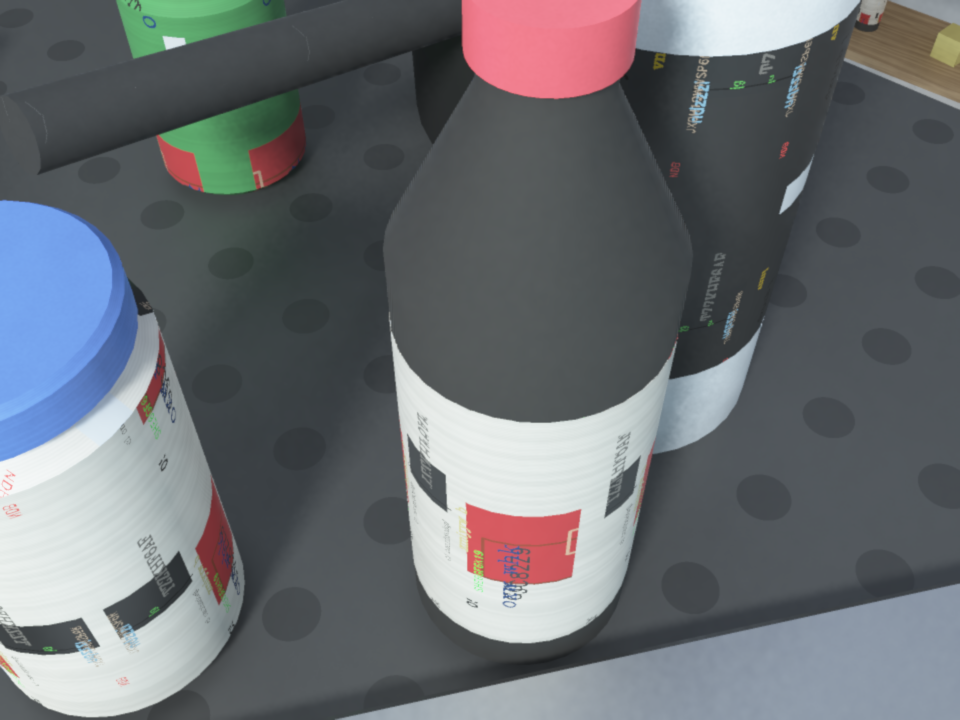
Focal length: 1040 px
**Measured from the camera, is the spot at x=652, y=561 farther than the bottle @ x=533, y=330? Write 1 for yes and 0 for no.**
1

**Determine whether the spot at x=175, y=273 or the spot at x=534, y=122 is closer to the camera.**
the spot at x=534, y=122

**Assess if the spot at x=465, y=80 is at a larger distance from the camera than the spot at x=83, y=615. Write 1 for yes and 0 for no.**
1

**the depth at the spot at x=806, y=159? Roughly is fine.**
28 cm

